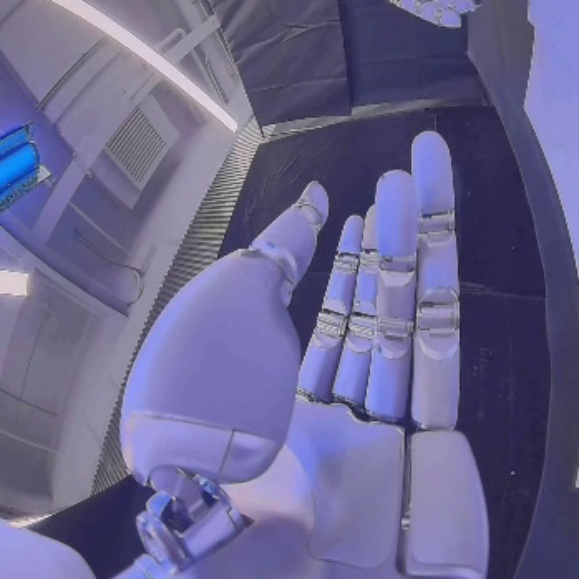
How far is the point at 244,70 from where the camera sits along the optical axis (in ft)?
3.53

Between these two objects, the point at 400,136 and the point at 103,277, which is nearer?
the point at 400,136

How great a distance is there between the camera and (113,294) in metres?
1.43

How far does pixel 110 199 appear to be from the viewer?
58.06 inches

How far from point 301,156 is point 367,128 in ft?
1.26

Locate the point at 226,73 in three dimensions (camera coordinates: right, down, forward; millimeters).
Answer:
(-715, -1951, 2042)

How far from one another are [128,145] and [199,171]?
0.68 meters

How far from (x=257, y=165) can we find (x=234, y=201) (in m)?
0.25

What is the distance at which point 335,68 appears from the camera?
36.58 inches

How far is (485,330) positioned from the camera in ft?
1.81

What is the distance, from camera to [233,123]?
1.77m

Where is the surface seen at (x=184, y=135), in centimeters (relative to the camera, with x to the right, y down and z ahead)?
(-106.2, -124.1, 193.0)

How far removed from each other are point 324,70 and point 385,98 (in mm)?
357

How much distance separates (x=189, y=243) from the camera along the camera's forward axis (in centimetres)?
136.7

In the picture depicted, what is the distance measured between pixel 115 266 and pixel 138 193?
55.7 cm

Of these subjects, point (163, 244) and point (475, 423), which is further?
point (163, 244)

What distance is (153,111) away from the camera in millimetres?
1575

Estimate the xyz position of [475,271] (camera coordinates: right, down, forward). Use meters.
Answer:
(0.623, -0.039, 0.609)

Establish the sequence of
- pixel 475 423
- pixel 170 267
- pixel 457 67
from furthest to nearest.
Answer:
pixel 170 267 → pixel 457 67 → pixel 475 423

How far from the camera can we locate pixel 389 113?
998mm

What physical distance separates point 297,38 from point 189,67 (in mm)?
1621

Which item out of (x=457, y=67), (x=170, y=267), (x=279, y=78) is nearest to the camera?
(x=457, y=67)
